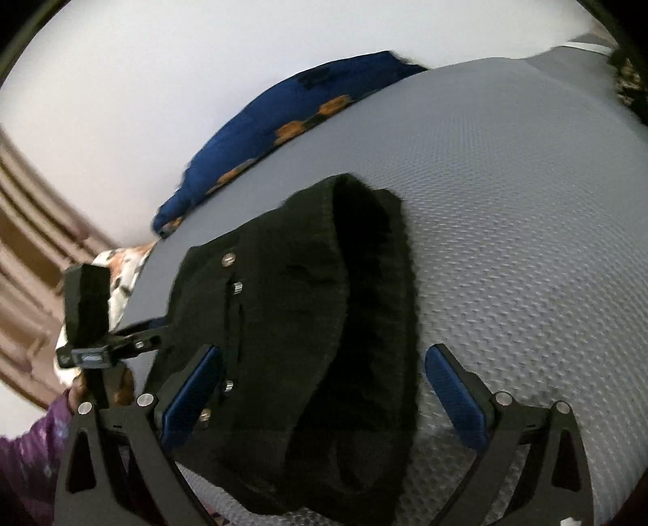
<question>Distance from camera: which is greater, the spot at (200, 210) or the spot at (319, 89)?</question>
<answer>the spot at (200, 210)</answer>
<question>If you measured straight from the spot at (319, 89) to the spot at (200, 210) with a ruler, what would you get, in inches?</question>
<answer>17 in</answer>
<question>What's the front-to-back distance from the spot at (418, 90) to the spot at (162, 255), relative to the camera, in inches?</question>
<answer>12 in</answer>
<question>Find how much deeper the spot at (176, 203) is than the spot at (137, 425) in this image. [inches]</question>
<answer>22 in</answer>
